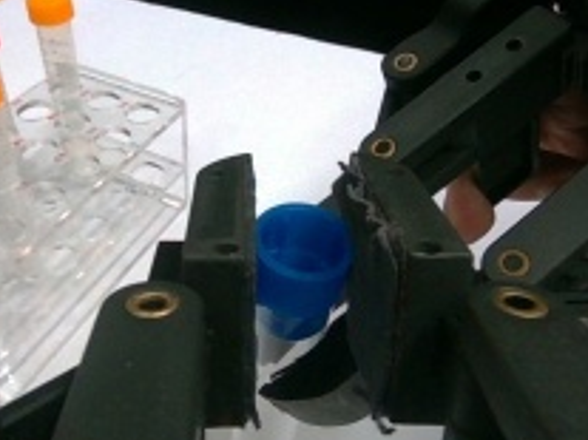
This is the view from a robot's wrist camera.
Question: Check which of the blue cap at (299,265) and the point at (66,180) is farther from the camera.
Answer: The point at (66,180).

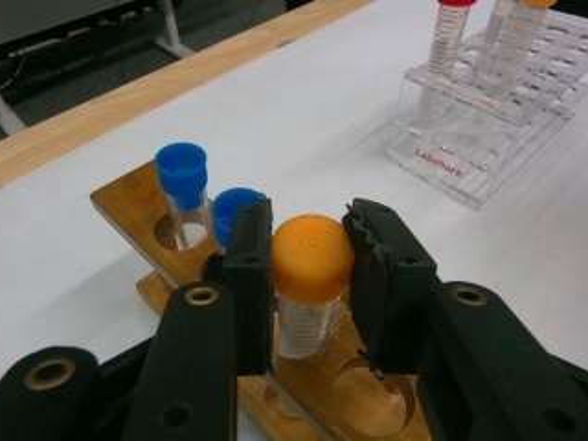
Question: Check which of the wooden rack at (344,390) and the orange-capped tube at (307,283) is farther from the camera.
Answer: The wooden rack.

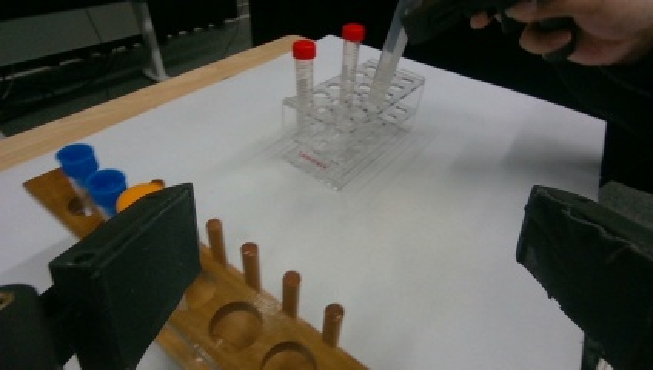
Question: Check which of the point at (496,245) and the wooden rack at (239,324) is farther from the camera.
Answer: The point at (496,245).

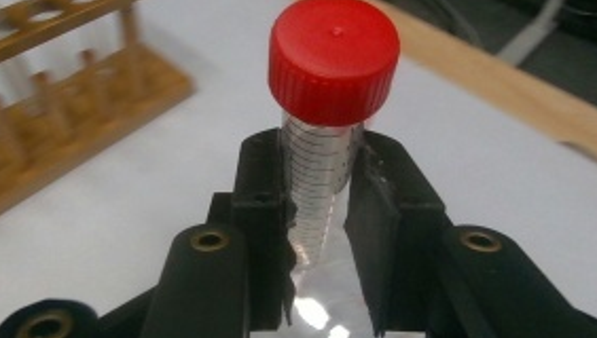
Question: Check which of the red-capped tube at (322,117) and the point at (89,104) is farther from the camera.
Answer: The point at (89,104).

